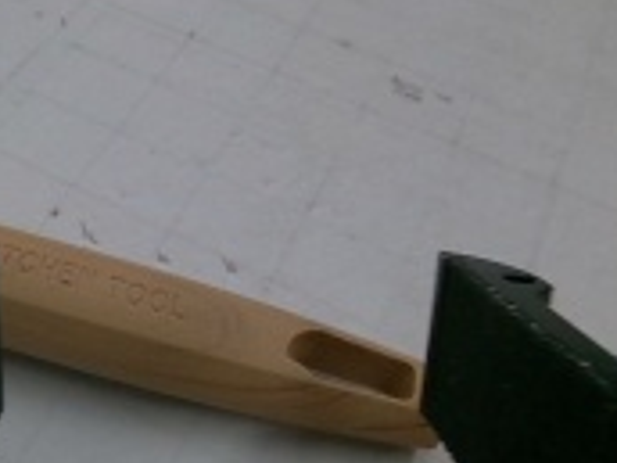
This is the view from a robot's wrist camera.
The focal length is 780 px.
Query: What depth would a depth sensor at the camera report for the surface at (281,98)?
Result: 7.7 in
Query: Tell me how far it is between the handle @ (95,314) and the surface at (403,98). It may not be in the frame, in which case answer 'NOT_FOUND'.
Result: 4.2 in
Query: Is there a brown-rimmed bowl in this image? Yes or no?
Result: no
